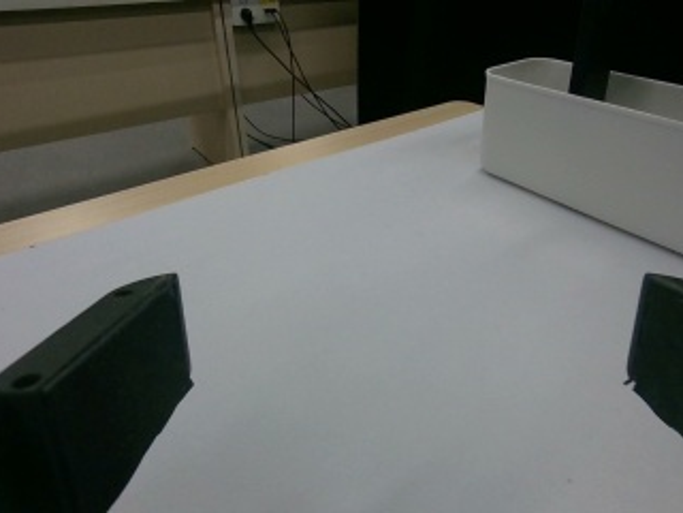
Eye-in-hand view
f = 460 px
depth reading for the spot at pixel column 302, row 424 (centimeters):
23
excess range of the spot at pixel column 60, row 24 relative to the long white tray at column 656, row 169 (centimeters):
99
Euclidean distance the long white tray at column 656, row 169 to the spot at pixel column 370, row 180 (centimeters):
24
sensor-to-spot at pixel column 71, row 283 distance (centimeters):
32
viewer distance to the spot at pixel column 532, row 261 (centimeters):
33
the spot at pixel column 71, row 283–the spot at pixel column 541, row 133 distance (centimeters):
37
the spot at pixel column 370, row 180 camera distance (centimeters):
45
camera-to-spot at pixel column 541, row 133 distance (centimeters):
38
